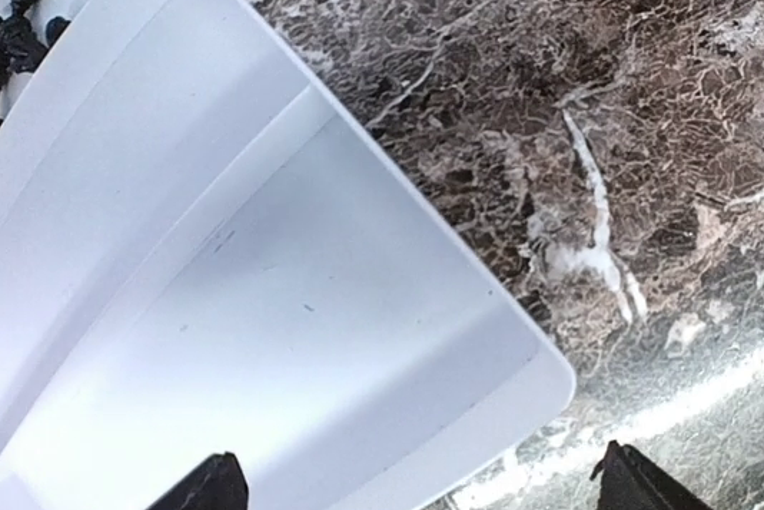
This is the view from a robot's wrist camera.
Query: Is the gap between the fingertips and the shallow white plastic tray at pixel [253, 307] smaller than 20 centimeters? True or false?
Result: true
